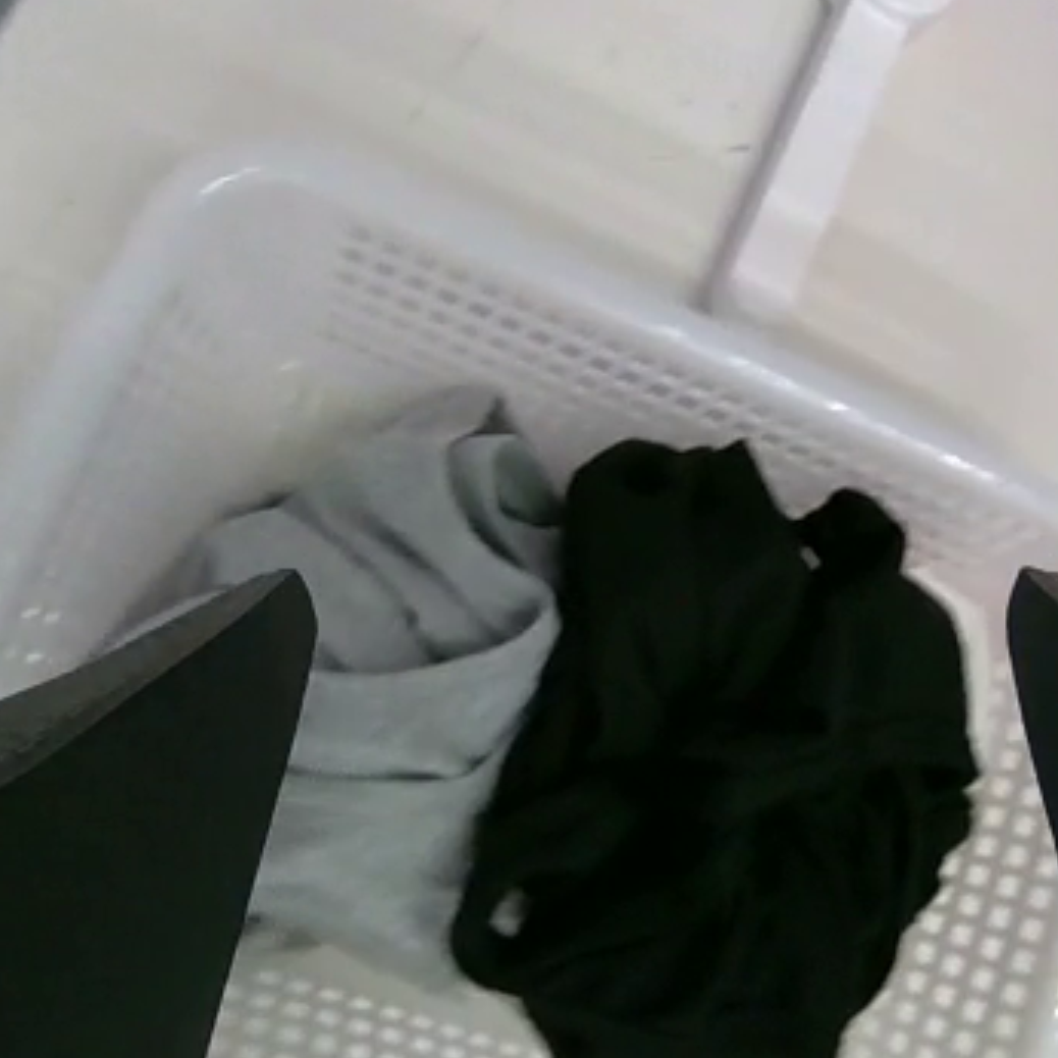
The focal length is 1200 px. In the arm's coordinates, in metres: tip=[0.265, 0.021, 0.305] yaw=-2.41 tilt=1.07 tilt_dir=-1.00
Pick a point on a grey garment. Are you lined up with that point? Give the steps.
Grey garment: at (423, 539)
Going straight down, the gripper lands at: (463, 623)
Error right in the picture ≈ -0.011 m
Error up in the picture ≈ 0.026 m
Picture right, in the arm's axes = (cos(yaw), sin(yaw)) = (cos(-2.41), sin(-2.41)) = (-0.744, -0.668)
Picture up, in the arm's axes = (-sin(yaw), cos(yaw)) = (0.668, -0.744)
Move = error right × picture right + error up × picture up = -0.011 × (-0.744, -0.668) + 0.026 × (0.668, -0.744) = (0.026, -0.012) m
Goal = tip + move = (0.265, 0.021) + (0.026, -0.012) = (0.291, 0.009) m
Length of the move = √(0.026² + (-0.012)²) = 0.029 m
Lined up (within 0.02 m)? 0.029 ≥ 0.02, so no
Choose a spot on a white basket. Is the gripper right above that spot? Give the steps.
White basket: at (292, 295)
Going straight down, the gripper lands at: (463, 623)
Error right in the picture ≈ -0.053 m
Error up in the picture ≈ 0.104 m
Picture right, in the arm's axes = (cos(yaw), sin(yaw)) = (cos(-2.41), sin(-2.41)) = (-0.744, -0.668)
Picture up, in the arm's axes = (-sin(yaw), cos(yaw)) = (0.668, -0.744)
Move = error right × picture right + error up × picture up = -0.053 × (-0.744, -0.668) + 0.104 × (0.668, -0.744) = (0.109, -0.042) m
Goal = tip + move = (0.265, 0.021) + (0.109, -0.042) = (0.374, -0.021) m
Length of the move = √(0.109² + (-0.042)²) = 0.117 m
Lined up (within 0.02 m)? 0.117 ≥ 0.02, so no
